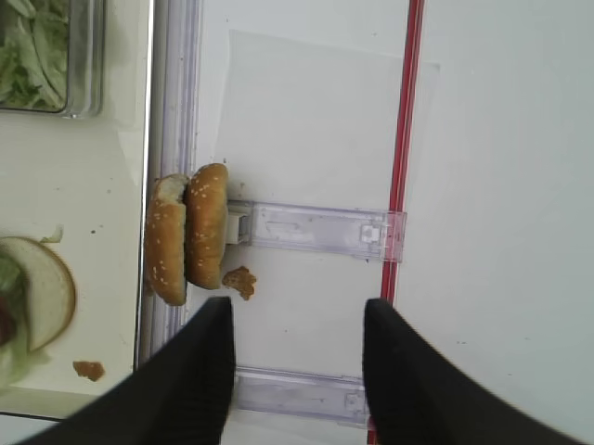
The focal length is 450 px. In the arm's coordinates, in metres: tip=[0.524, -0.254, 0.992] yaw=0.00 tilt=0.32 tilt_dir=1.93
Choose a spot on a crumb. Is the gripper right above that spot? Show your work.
Crumb: at (239, 280)
Where the gripper would land: (330, 229)
Error right in the image ≈ -0.070 m
Error up in the image ≈ -0.041 m
Image right, in the arm's axes = (cos(yaw), sin(yaw)) = (cos(0.00), sin(0.00)) = (1.000, 0.000)
Image up, in the arm's axes = (-sin(yaw), cos(yaw)) = (0.000, 1.000)
Move = error right × image right + error up × image up = -0.070 × (1.000, 0.000) + (-0.041) × (0.000, 1.000) = (-0.070, -0.041) m
Goal = tip + move = (0.524, -0.254) + (-0.070, -0.041) = (0.454, -0.295) m
Distance to move = √((-0.070)² + (-0.041)²) = 0.081 m
Lined up (within 0.02 m)? 0.081 ≥ 0.02, so no
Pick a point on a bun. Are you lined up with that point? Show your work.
Bun: at (207, 189)
Where the gripper would land: (330, 229)
Error right in the image ≈ -0.072 m
Error up in the image ≈ 0.032 m
Image right, in the arm's axes = (cos(yaw), sin(yaw)) = (cos(0.00), sin(0.00)) = (1.000, 0.000)
Image up, in the arm's axes = (-sin(yaw), cos(yaw)) = (0.000, 1.000)
Move = error right × image right + error up × image up = -0.072 × (1.000, 0.000) + 0.032 × (0.000, 1.000) = (-0.072, 0.032) m
Goal = tip + move = (0.524, -0.254) + (-0.072, 0.032) = (0.452, -0.222) m
Distance to move = √((-0.072)² + 0.032²) = 0.079 m
Lined up (within 0.02 m)? 0.079 ≥ 0.02, so no
